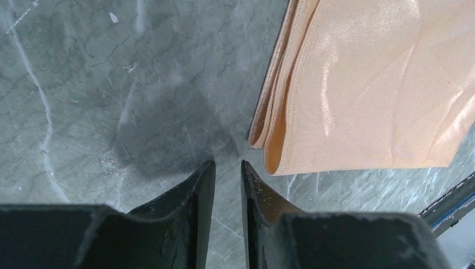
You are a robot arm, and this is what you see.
Is the gap between the fingertips and the peach-orange shiny cloth napkin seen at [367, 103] smaller than 60 millimetres?
Answer:
no
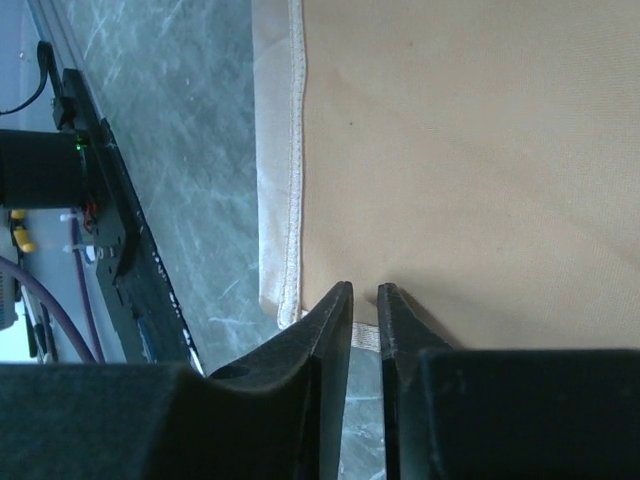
Is the gap between the fingertips and the cloth seen at [550, 140] smaller than 120 millimetres?
Answer:
yes
